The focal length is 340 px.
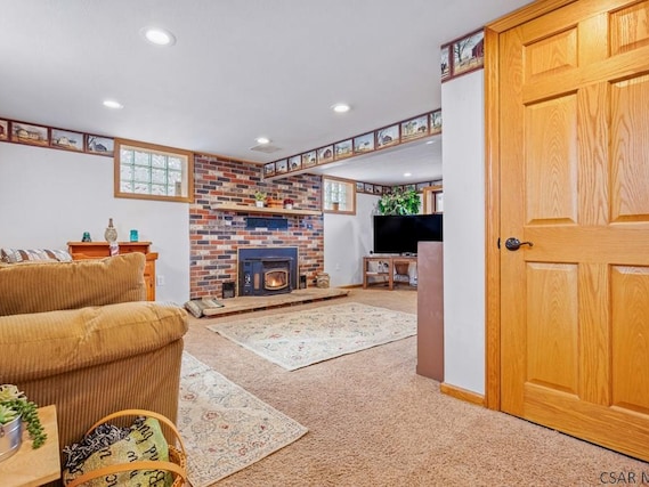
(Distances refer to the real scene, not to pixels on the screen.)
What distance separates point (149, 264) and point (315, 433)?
329 centimetres

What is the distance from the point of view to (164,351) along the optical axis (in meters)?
1.24

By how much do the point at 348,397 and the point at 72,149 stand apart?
159 inches

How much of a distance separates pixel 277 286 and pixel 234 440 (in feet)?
13.1

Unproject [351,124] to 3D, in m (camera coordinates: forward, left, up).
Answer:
(3.74, -0.29, 1.30)

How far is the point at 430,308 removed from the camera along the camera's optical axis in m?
2.40

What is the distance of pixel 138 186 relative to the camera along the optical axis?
14.4 feet

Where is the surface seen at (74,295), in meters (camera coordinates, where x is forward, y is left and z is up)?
(1.21, 0.92, -0.19)

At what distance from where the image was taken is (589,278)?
5.39ft

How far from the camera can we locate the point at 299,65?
8.05 feet

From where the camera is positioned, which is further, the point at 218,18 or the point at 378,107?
the point at 378,107

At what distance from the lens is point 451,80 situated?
2.14m

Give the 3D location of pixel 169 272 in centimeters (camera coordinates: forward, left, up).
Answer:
(459, 214, -39)

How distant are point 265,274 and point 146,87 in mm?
3289

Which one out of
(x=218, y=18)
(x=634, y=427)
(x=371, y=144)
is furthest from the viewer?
(x=371, y=144)

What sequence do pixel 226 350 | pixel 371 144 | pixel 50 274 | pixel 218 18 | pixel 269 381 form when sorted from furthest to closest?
1. pixel 371 144
2. pixel 226 350
3. pixel 269 381
4. pixel 218 18
5. pixel 50 274

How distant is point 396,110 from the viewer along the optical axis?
3322mm

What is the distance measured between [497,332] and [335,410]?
39.0 inches

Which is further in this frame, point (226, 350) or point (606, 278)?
point (226, 350)

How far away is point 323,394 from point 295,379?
0.29m

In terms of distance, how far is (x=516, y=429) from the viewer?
5.69ft

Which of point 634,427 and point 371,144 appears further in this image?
point 371,144

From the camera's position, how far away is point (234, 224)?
5.28 metres
